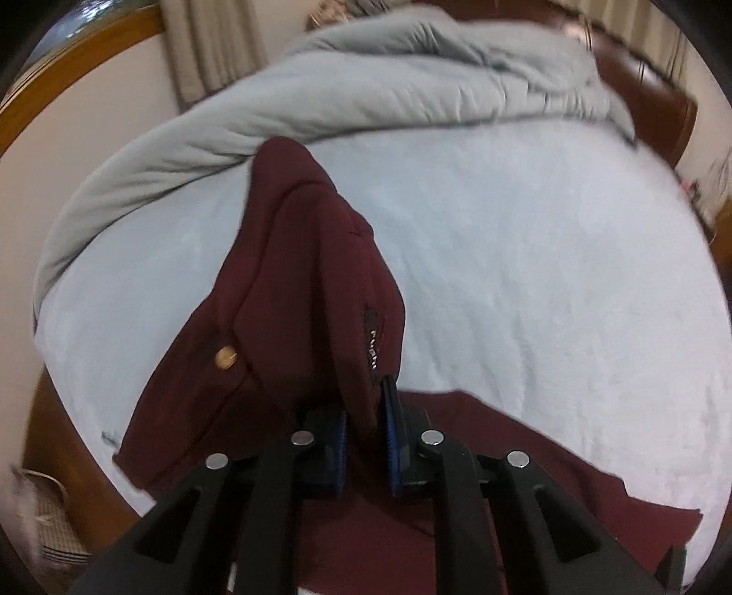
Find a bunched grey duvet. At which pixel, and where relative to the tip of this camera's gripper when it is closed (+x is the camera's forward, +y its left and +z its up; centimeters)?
(366, 78), offset (24.3, -0.3, 44.8)

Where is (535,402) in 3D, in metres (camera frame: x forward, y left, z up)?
(0.248, -0.182, -0.098)

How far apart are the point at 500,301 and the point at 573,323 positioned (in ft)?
0.393

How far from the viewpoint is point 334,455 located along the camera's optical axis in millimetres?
71

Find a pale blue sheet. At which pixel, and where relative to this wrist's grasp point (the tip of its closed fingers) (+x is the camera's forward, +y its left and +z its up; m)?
[549, 275], offset (0.197, -0.256, 0.084)

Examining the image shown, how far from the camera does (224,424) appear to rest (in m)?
0.187

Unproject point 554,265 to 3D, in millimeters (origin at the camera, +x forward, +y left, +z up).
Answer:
(336, -274, 65)

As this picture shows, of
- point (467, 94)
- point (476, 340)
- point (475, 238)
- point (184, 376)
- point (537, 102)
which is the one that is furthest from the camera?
point (537, 102)

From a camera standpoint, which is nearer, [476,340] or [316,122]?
[476,340]

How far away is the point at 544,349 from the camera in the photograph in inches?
10.90

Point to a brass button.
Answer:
[225, 357]

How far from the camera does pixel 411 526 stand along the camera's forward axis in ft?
0.498

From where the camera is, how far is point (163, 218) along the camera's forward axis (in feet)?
1.030

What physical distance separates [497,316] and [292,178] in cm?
25.4

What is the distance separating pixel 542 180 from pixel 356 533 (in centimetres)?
62.0

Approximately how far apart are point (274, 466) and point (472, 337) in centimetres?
25.7

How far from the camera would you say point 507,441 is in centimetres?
20.4

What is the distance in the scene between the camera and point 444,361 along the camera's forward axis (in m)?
0.267

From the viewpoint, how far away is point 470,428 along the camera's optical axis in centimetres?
21.3

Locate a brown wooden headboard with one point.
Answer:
[650,105]

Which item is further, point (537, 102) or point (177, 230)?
point (537, 102)
